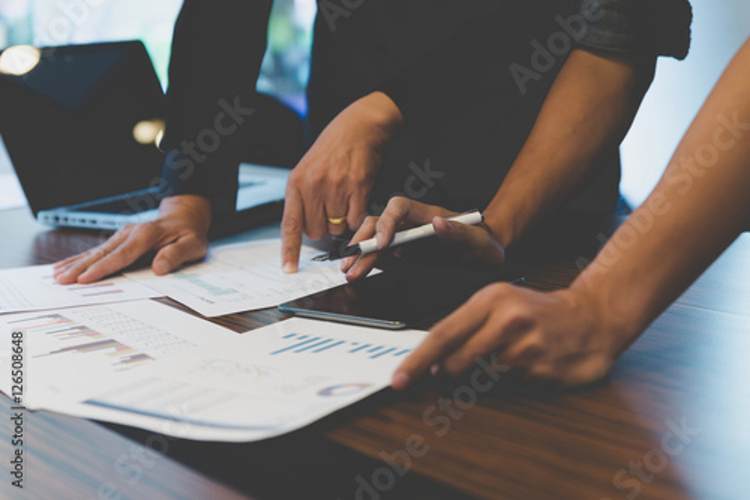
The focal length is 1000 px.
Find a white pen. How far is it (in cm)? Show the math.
Pixel: (399, 237)
Edge pixels: (312, 259), (482, 215)
Apparent size = √((482 - 312)² + (259 - 215)²) = 176 px
Actual size ≈ 13.9 cm
Depth = focal length · actual size / apparent size = 1000 · 13.9 / 176 = 79.0 cm
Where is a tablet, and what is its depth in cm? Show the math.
Pixel: (396, 298)
Edge pixels: (279, 310), (519, 280)
Apparent size = √((519 - 279)² + (310 - 280)²) = 242 px
Actual size ≈ 17.8 cm
Depth = focal length · actual size / apparent size = 1000 · 17.8 / 242 = 73.6 cm
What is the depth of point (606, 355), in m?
0.627
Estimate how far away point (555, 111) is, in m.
0.935
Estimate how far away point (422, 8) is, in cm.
110.9
